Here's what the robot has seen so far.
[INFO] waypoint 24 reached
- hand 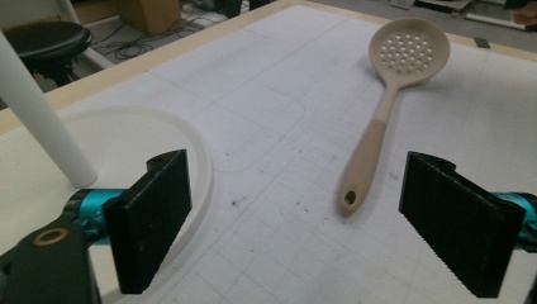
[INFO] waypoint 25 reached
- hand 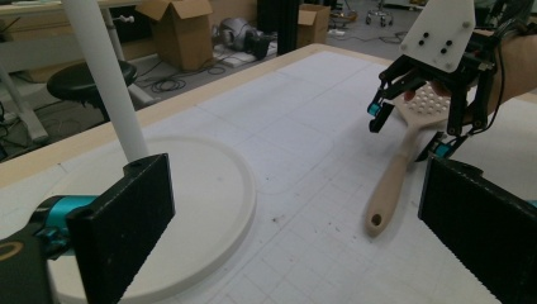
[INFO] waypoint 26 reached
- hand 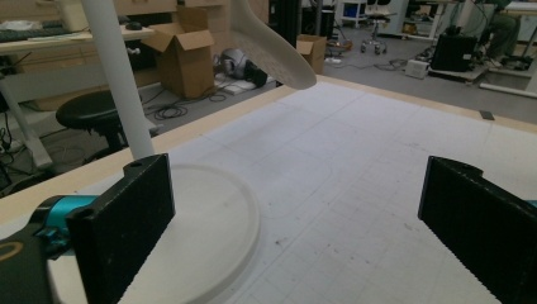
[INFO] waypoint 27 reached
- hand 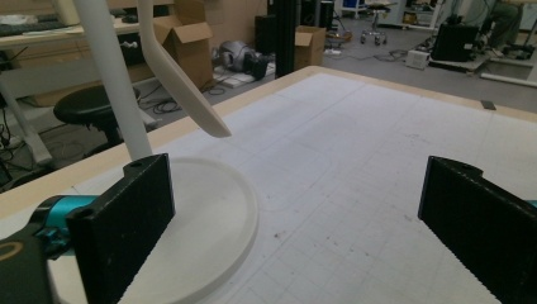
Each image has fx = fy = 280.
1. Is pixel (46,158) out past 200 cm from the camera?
Nope.
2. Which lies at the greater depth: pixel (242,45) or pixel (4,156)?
Pixel (242,45).
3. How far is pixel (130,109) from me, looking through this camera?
21.8 cm.
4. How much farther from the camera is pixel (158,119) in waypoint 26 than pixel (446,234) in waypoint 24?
190.4 cm.
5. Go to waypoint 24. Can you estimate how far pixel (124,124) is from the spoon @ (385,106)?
29.0 cm.
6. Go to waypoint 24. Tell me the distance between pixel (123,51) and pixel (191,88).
184.3 cm.
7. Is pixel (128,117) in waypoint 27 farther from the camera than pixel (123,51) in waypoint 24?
Nope.
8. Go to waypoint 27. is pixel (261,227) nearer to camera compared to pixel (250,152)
Yep.
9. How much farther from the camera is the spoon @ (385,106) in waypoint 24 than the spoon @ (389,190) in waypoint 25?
4.7 cm.
